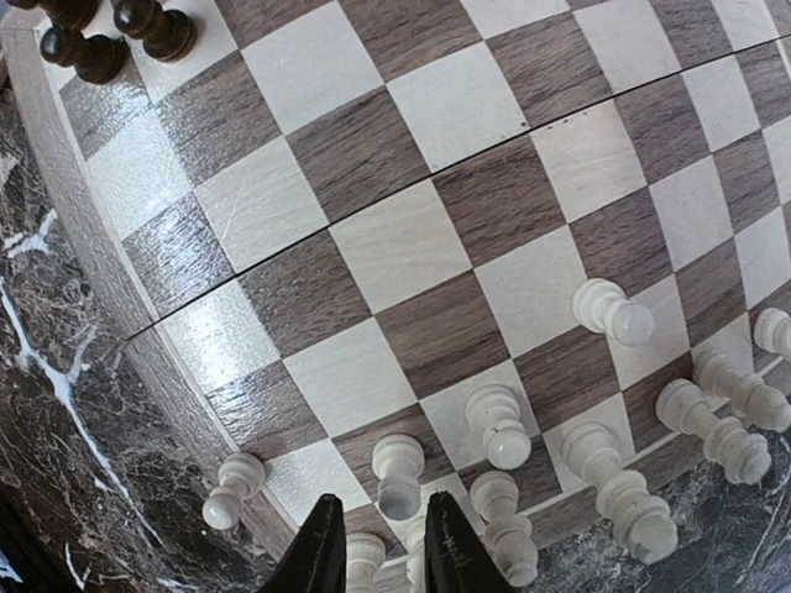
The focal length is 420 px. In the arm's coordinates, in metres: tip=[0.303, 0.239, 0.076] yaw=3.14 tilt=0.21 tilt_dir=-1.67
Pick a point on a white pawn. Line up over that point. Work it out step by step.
White pawn: pixel (602, 308)
Going straight down, the gripper lands at: (384, 474)
Gap right in the image ≈ 0.060 m
Gap up in the image ≈ 0.044 m
Image right, in the arm's axes = (cos(yaw), sin(yaw)) = (cos(3.14), sin(3.14)) = (-1.000, 0.002)
Image up, in the arm's axes = (-sin(yaw), cos(yaw)) = (-0.002, -1.000)
Move = gap right · image right + gap up · image up = 0.060 · (-1.000, 0.002) + 0.044 · (-0.002, -1.000) = (-0.060, -0.044) m
New position = tip + move = (0.303, 0.239) + (-0.060, -0.044) = (0.243, 0.195) m
Distance to move = √((-0.060)² + (-0.044)²) = 0.074 m
Already lined up (within 0.02 m)? 0.074 ≥ 0.02, so no
